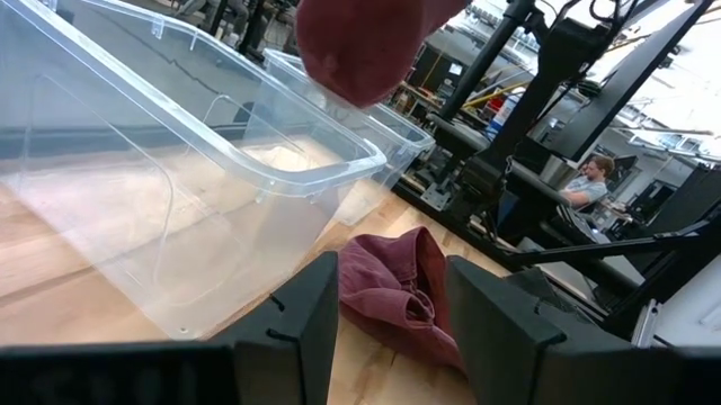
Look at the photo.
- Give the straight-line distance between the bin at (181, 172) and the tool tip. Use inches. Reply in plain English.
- 6.0 inches.
